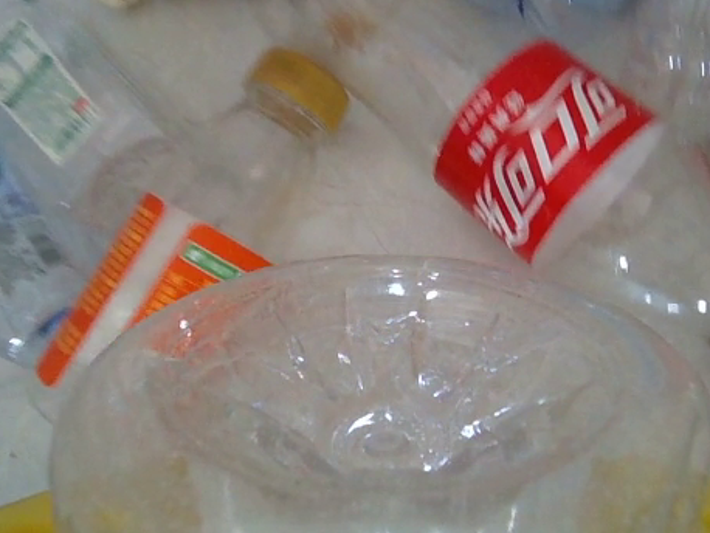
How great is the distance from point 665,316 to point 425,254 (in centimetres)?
9.0

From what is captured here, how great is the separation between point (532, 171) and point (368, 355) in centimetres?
8.5

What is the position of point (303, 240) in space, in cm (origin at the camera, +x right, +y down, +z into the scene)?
(-2.2, -1.1, 26.0)

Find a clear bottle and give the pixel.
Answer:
(385,425)

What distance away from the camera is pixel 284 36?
0.249 meters

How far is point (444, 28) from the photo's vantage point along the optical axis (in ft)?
0.679

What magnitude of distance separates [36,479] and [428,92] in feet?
0.784

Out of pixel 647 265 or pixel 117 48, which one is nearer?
pixel 647 265

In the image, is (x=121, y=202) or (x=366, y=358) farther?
(x=121, y=202)

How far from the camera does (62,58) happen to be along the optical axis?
0.806 ft

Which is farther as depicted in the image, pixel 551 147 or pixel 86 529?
pixel 551 147

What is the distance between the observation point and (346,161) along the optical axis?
26.2cm

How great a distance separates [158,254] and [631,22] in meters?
0.181

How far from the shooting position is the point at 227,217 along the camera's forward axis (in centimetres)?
24.0

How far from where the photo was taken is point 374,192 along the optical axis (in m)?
0.255

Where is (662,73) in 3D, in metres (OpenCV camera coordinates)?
(0.097, -0.061, 0.186)

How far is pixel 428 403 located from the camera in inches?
4.78

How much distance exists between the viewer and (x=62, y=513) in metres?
0.073
